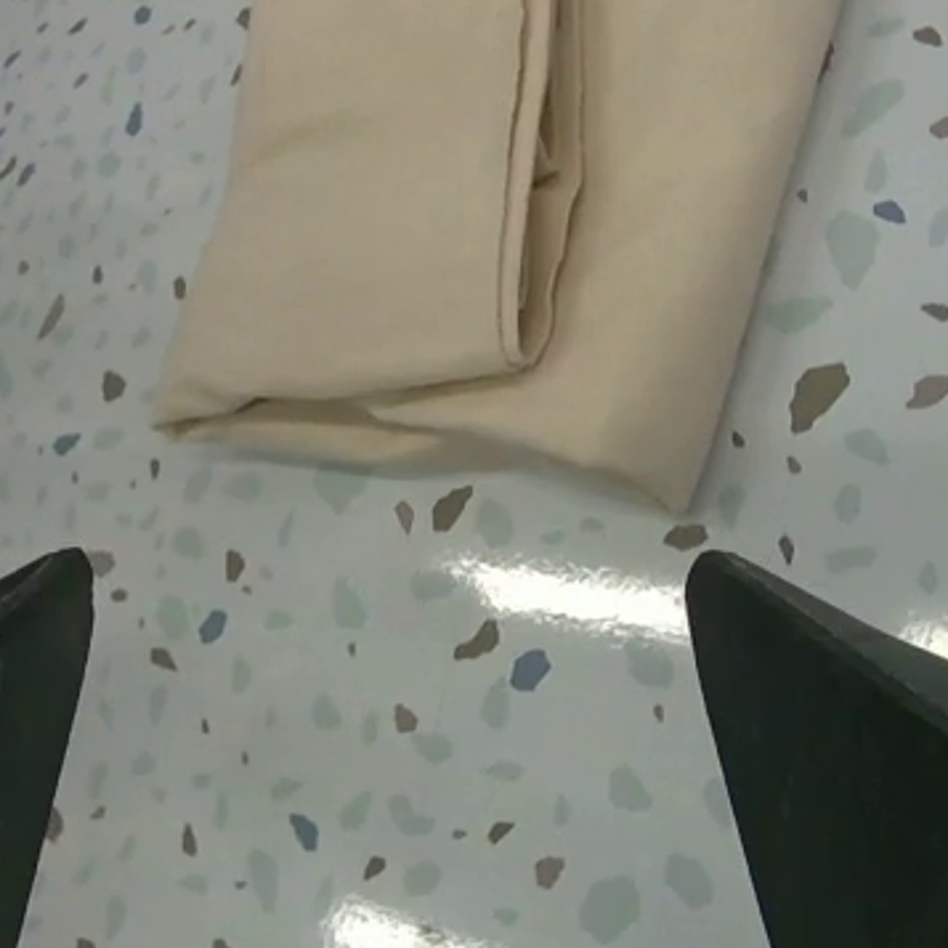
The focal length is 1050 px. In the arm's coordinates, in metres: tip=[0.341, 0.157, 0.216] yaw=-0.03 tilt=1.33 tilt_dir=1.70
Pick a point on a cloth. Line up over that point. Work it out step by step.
Cloth: at (545, 17)
Spot straight below the gripper: (775, 741)
Gap right in the image ≈ -0.027 m
Gap up in the image ≈ 0.240 m
Image right, in the arm's axes = (cos(yaw), sin(yaw)) = (cos(-0.03), sin(-0.03)) = (1.000, -0.030)
Image up, in the arm's axes = (-sin(yaw), cos(yaw)) = (0.030, 1.000)
Move = gap right × image right + gap up × image up = -0.027 × (1.000, -0.030) + 0.240 × (0.030, 1.000) = (-0.020, 0.241) m
Goal = tip + move = (0.341, 0.157) + (-0.020, 0.241) = (0.321, 0.398) m
Distance to move = √((-0.020)² + 0.241²) = 0.242 m
Lined up to begin with (within 0.02 m)? 0.242 ≥ 0.02, so no
